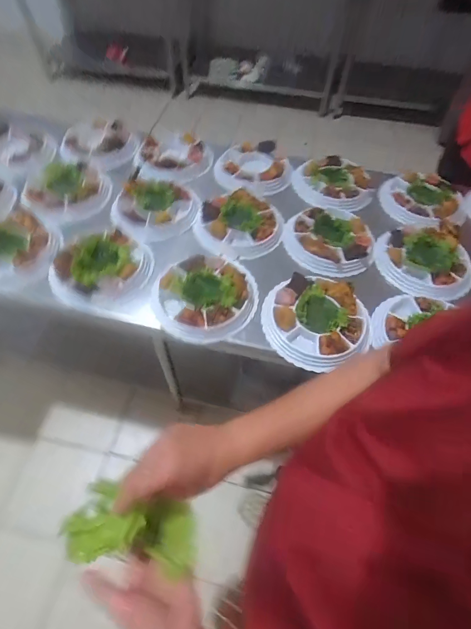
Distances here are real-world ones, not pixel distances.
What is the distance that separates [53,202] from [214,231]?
44.7 cm

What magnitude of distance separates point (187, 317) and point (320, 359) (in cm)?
28.1

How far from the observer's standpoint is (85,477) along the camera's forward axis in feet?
4.208

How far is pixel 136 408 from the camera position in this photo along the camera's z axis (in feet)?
4.448

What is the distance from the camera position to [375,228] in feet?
2.950

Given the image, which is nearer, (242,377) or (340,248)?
(340,248)

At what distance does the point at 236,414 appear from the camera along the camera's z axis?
1.318m

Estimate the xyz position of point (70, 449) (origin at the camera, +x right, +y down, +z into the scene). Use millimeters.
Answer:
(-654, 534, 1336)

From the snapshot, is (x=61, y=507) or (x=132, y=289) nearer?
(x=132, y=289)

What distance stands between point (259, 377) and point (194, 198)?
0.638 meters

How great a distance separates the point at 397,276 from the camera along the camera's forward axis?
0.800 metres

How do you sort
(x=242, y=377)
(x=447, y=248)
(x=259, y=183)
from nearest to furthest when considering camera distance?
1. (x=447, y=248)
2. (x=259, y=183)
3. (x=242, y=377)

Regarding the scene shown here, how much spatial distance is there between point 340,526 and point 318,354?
460 mm

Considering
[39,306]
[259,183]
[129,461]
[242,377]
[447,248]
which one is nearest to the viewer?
[39,306]

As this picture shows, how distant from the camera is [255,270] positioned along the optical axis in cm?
83.5

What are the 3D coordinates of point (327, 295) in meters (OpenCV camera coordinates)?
(0.200, -0.041, 0.732)

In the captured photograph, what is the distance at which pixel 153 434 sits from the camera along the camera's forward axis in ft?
4.505

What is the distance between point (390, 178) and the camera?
1012 millimetres

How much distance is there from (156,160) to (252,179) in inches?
11.40

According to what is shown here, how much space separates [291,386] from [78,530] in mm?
892

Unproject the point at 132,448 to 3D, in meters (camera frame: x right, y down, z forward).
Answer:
(-0.413, 0.536, 1.351)

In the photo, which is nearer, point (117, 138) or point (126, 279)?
point (126, 279)

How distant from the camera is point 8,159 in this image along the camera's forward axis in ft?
3.321
